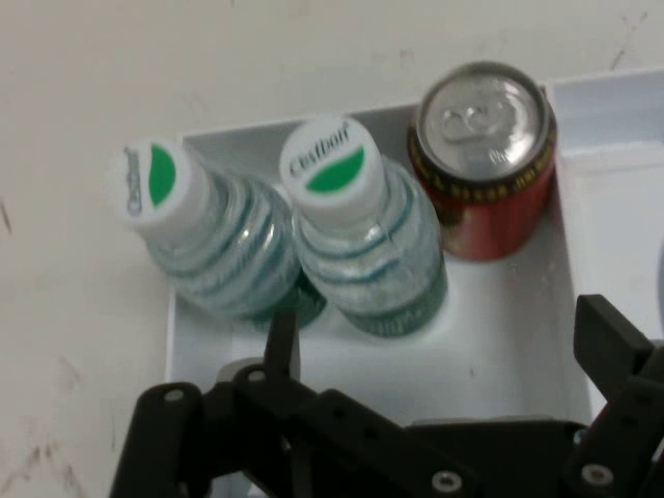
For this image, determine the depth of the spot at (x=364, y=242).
About 24.1 centimetres.
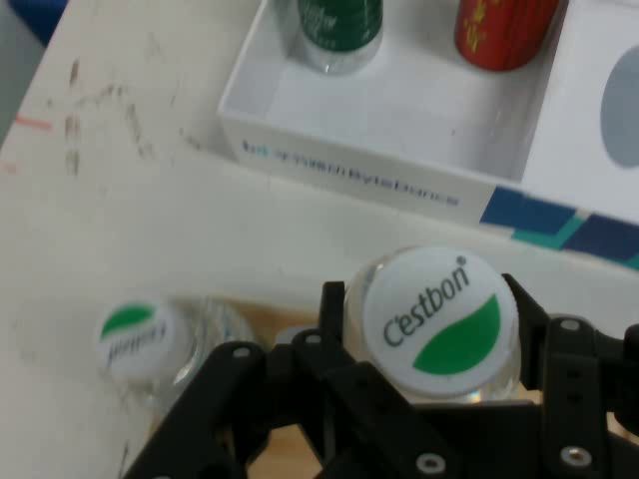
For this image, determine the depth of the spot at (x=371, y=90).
About 48.0 centimetres.
